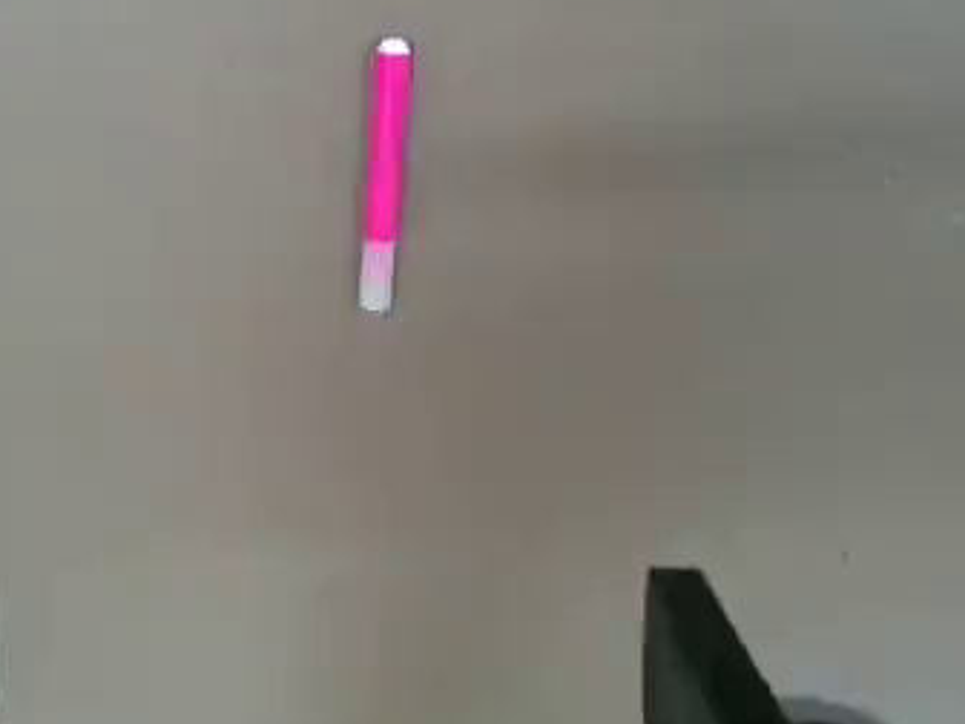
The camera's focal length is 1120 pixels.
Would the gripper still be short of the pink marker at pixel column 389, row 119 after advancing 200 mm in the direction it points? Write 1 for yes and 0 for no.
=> 1
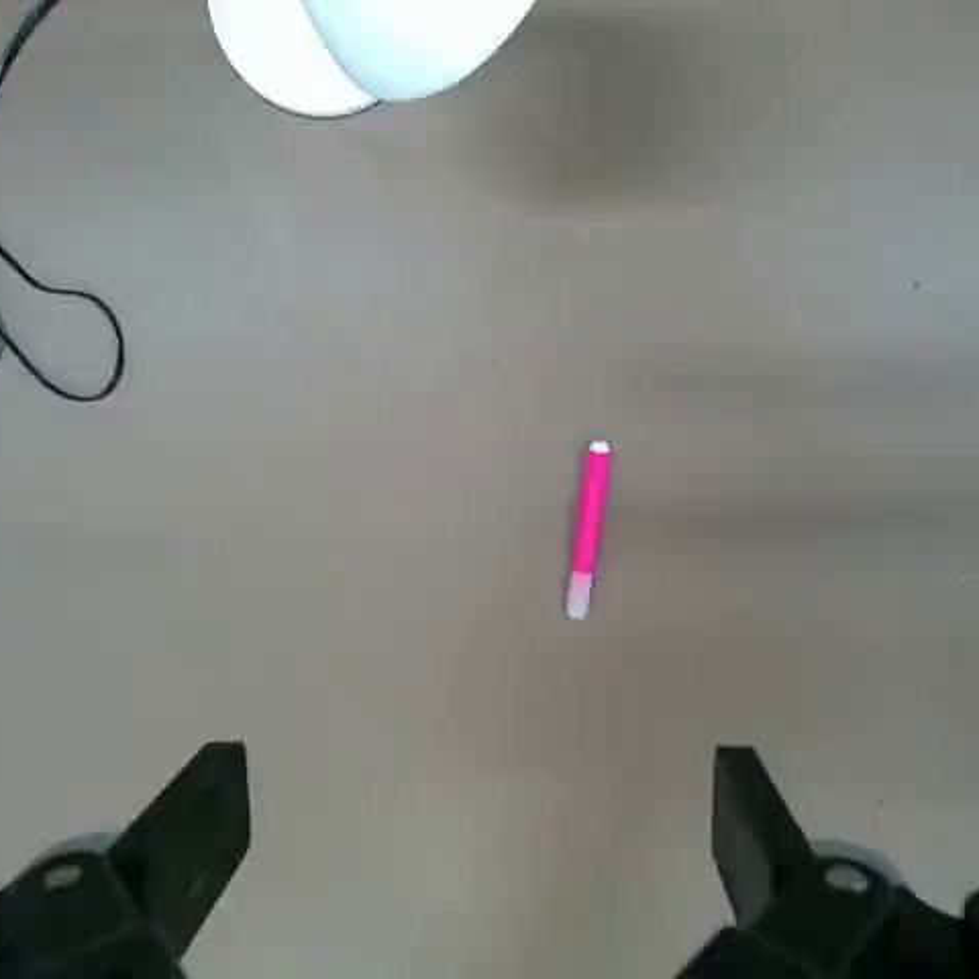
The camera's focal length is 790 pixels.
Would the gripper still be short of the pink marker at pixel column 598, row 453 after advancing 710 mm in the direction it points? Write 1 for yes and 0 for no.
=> 0
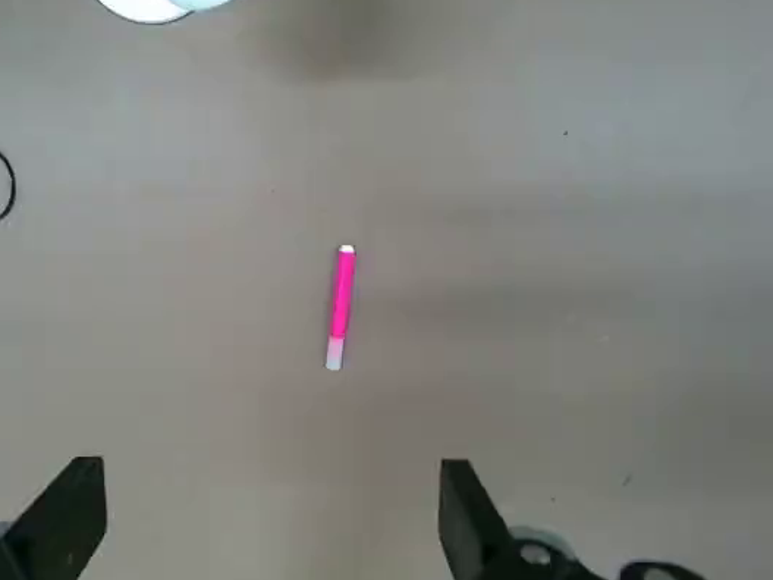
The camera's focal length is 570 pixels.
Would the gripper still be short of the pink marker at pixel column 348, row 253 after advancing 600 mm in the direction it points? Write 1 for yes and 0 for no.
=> 0
